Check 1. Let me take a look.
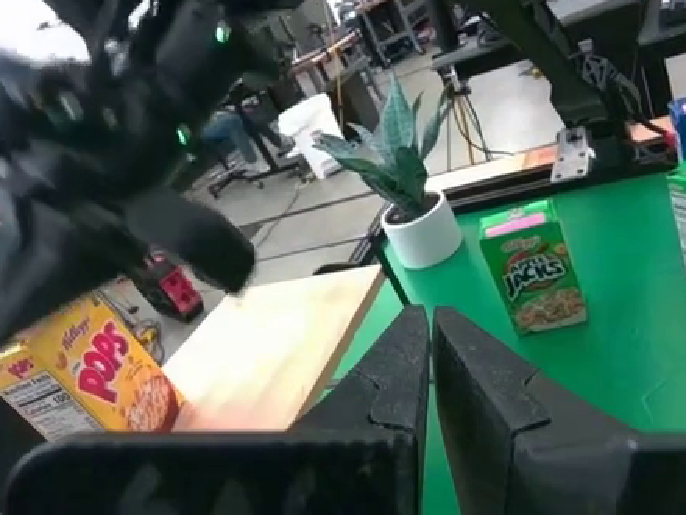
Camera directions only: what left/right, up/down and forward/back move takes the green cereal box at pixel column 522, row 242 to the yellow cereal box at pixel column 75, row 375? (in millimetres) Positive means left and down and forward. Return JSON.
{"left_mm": 318, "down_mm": 82, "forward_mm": -145}
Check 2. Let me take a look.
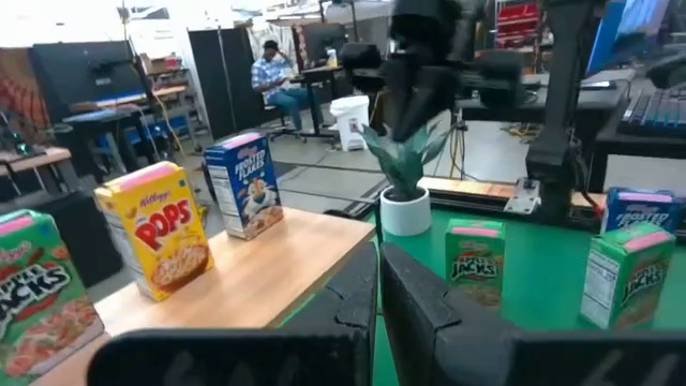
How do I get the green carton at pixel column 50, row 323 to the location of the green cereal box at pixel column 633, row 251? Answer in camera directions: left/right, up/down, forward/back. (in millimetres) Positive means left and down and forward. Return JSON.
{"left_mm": -553, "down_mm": -46, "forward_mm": 85}
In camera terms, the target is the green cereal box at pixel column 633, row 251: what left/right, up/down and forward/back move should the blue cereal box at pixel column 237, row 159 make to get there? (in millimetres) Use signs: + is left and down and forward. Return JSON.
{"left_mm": -440, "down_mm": 104, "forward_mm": -50}
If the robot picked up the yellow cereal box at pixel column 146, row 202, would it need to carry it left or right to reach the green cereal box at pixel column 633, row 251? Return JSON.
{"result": "right"}
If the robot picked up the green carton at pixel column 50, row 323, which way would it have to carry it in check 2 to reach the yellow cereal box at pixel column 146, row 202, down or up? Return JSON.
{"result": "up"}
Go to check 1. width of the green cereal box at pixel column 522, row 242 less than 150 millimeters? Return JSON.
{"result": true}
